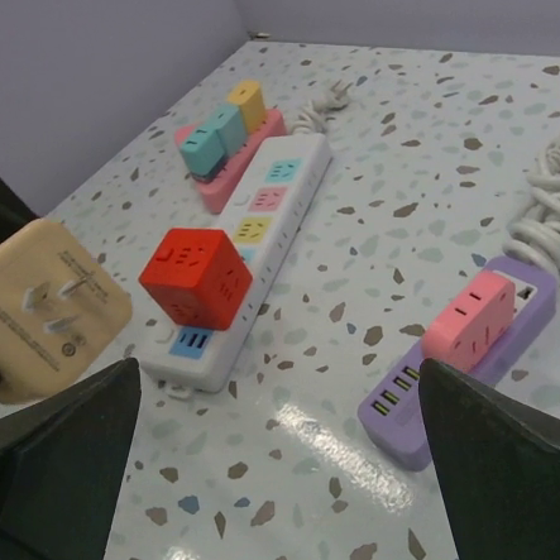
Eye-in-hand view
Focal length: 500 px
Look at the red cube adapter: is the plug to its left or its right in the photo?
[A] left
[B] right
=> [A]
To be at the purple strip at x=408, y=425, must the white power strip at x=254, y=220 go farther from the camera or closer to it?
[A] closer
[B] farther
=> [A]
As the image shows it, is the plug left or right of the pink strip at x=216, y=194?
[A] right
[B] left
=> [B]
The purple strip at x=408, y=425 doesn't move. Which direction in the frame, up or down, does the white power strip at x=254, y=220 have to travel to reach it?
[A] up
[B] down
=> [B]
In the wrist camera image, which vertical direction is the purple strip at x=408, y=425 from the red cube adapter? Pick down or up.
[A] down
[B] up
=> [A]
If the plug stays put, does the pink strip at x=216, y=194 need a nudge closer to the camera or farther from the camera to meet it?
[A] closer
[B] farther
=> [A]
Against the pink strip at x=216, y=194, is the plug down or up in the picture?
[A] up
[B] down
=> [B]
